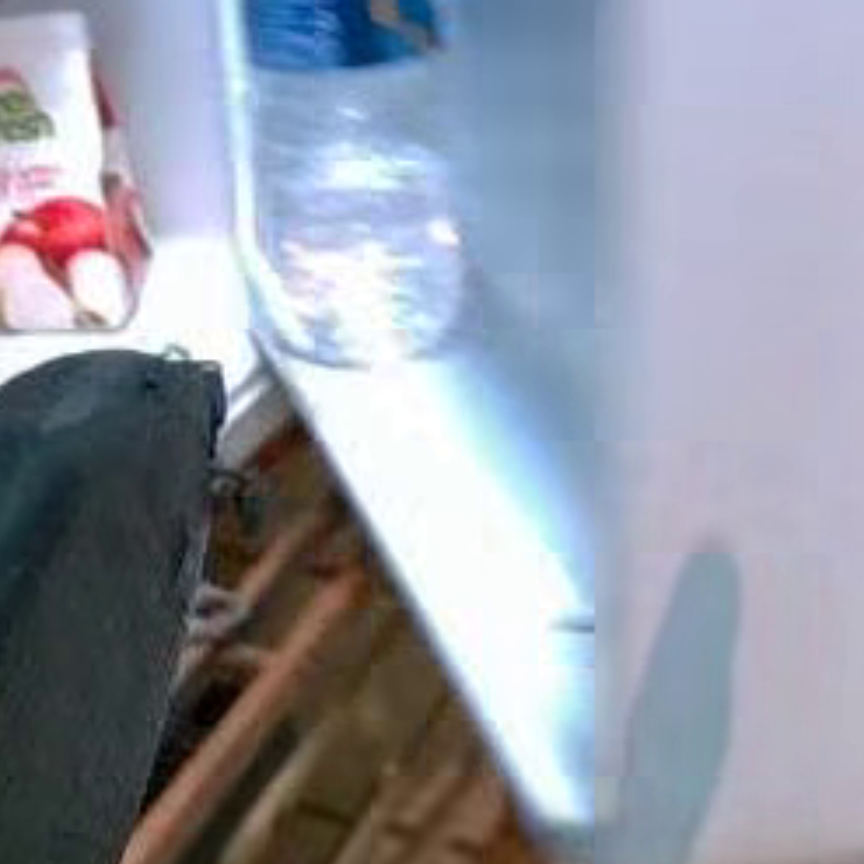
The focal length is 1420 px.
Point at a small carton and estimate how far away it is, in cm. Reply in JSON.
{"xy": [19, 169], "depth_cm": 53.6}
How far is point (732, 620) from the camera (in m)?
0.229
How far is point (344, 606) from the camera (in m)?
0.484
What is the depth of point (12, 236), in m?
0.534
